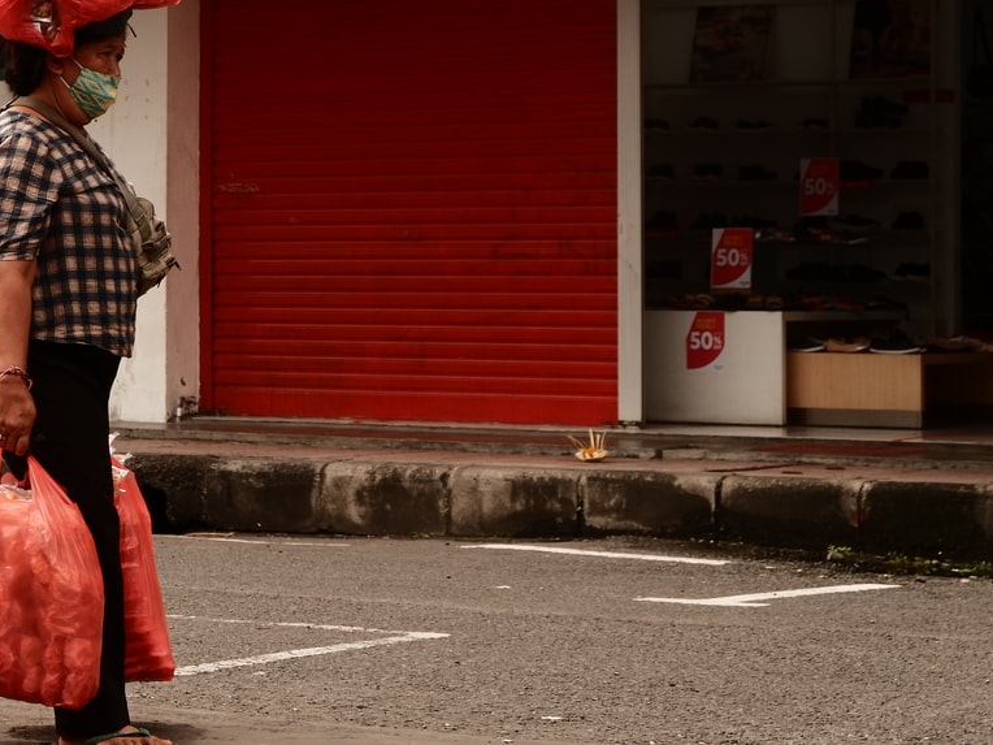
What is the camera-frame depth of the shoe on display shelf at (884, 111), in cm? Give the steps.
Edges: (854, 112), (908, 112)
True span across the line of sight ≈ 34.7 cm
Apparent span = 908 - 854 = 54 px
Focal length ≈ 2560 px
Distance = focal length · true span / apparent span = 2560 · 34.7 / 54 = 1645.0 cm
